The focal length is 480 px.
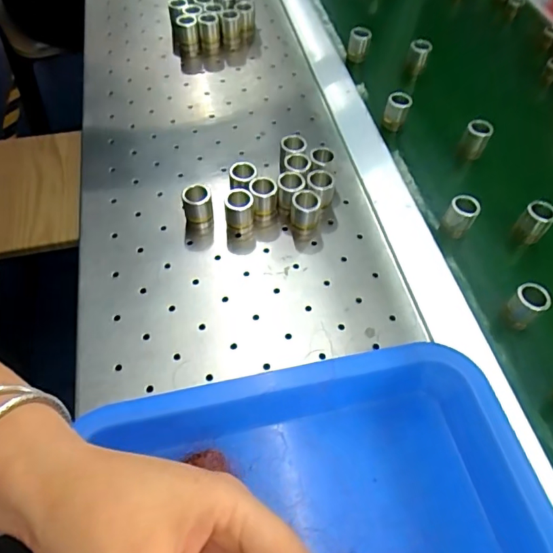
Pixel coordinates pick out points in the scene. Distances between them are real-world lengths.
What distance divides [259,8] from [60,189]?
481 millimetres

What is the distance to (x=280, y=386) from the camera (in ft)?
0.938

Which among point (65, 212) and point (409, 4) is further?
point (409, 4)

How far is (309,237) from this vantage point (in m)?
0.397

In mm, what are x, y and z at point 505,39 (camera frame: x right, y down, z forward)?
(298, -309, 621)

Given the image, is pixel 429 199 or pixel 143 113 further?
pixel 143 113

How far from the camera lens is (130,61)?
0.503m

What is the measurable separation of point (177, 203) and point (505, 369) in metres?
0.284

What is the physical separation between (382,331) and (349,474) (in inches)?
4.11

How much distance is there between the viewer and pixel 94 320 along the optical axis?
33.9cm

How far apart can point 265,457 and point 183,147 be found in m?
0.287

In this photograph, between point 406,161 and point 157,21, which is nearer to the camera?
point 406,161

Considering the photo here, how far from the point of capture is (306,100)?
18.90 inches

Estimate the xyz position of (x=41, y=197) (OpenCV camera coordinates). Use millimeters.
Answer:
(-405, -136, 821)

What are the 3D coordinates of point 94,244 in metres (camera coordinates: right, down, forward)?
(-0.145, -0.025, 0.378)

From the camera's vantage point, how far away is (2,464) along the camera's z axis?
0.641 feet

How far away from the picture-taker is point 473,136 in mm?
440

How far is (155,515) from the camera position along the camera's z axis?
17.4 centimetres

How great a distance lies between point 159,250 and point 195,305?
61mm

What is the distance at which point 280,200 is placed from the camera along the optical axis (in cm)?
38.5

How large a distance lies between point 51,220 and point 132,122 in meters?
0.446

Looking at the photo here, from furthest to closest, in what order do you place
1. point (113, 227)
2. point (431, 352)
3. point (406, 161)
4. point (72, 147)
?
1. point (72, 147)
2. point (406, 161)
3. point (113, 227)
4. point (431, 352)

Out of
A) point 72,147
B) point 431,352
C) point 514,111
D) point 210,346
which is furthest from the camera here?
point 72,147
